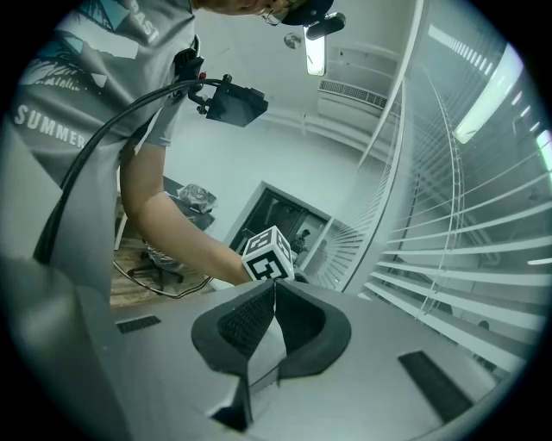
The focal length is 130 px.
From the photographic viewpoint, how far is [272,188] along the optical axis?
216.4 cm

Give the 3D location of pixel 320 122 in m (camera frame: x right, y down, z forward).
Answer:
(0.640, -1.350, 1.518)

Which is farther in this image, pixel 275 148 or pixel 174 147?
pixel 174 147

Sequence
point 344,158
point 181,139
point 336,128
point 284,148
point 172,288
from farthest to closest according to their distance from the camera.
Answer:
point 181,139, point 284,148, point 344,158, point 336,128, point 172,288

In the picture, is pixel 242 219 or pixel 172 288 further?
pixel 242 219

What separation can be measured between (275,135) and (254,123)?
2.205 feet

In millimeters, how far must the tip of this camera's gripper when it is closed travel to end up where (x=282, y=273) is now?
86

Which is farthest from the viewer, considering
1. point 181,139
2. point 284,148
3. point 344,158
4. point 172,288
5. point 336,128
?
point 181,139

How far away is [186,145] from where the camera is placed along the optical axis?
2.79m

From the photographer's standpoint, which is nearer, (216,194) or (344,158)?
(344,158)

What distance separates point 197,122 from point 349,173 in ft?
13.48

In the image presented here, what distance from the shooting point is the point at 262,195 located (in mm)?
2293

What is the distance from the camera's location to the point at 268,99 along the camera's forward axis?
2.05 metres

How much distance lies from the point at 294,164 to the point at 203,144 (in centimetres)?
231.0

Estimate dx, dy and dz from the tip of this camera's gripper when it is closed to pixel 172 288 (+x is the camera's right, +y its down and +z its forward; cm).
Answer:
(-119.1, 76.7, 107.0)

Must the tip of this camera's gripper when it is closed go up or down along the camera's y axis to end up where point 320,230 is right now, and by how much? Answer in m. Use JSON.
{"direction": "down", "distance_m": 0.127}

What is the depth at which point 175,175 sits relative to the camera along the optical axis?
2.69 m

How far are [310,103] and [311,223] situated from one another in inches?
80.67

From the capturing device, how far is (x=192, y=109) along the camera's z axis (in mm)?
2704

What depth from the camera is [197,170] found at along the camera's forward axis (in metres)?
2.53

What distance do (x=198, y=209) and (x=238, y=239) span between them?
1315 millimetres

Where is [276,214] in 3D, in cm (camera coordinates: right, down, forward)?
(3.1, -8.6, 219.5)

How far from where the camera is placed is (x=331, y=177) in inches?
71.98

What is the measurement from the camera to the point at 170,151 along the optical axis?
9.749 feet

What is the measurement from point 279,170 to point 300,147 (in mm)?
555

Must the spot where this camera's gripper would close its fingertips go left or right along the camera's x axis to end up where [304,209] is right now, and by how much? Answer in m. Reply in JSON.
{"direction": "right", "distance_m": 0.485}

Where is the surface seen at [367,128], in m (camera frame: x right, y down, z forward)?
(1.277, -1.241, 1.339)
